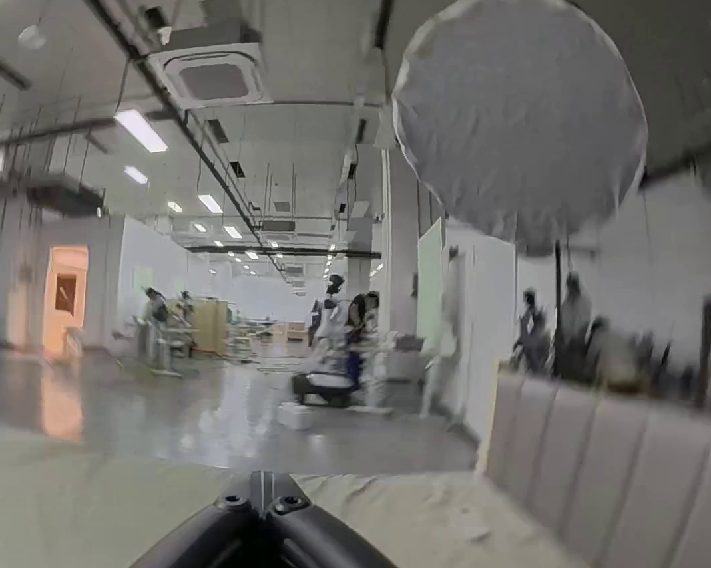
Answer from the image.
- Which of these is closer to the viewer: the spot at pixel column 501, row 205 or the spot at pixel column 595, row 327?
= spot at pixel column 501, row 205
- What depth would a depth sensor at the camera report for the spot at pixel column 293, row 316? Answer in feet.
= 25.5
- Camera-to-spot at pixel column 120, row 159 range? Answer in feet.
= 23.7
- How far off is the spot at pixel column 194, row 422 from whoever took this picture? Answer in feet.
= 9.9
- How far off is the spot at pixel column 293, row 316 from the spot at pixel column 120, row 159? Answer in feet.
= 17.8
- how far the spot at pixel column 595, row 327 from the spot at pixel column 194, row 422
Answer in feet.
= 13.4
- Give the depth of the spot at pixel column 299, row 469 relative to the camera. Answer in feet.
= 7.3
